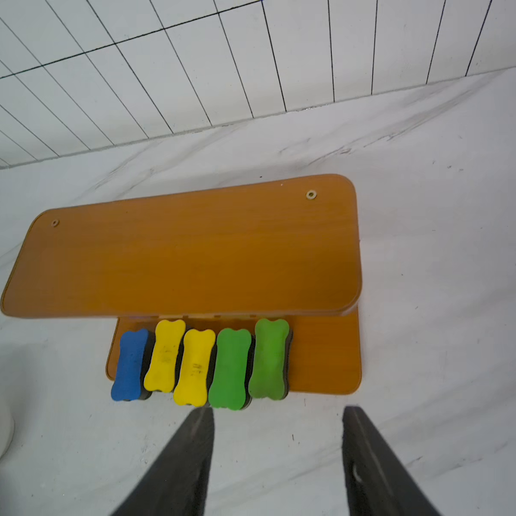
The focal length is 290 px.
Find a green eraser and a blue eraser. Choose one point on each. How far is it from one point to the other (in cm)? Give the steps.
Green eraser: at (268, 379), depth ~ 27.9 cm
Blue eraser: at (128, 389), depth ~ 31.1 cm
Gap in the image plane ~ 15.3 cm
Depth gap = 31.1 - 27.9 = 3.2 cm
Total distance = sqrt(gap in the image plane**2 + depth gap**2) = sqrt(15.3**2 + 3.2**2) = 15.6 cm
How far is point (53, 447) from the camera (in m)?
0.334
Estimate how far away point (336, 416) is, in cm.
28.0
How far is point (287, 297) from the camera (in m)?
0.185
